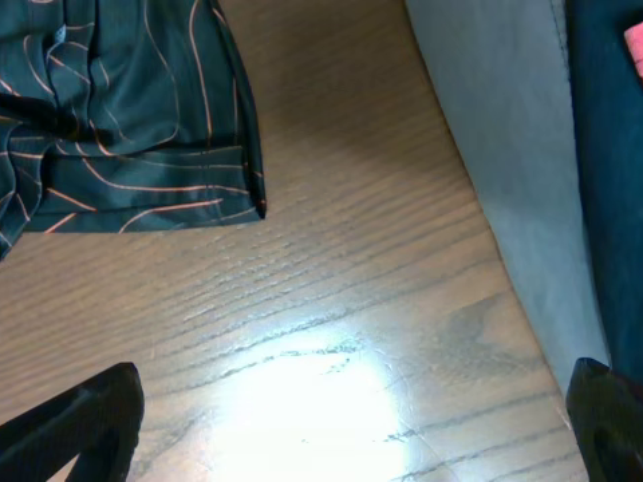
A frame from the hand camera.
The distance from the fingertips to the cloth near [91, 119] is 18.5 centimetres.
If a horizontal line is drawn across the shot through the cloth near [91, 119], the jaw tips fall below it.
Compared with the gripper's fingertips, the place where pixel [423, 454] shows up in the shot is lower.
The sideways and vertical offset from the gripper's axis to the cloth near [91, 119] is 12.2 centimetres to the left and 3.8 centimetres up.
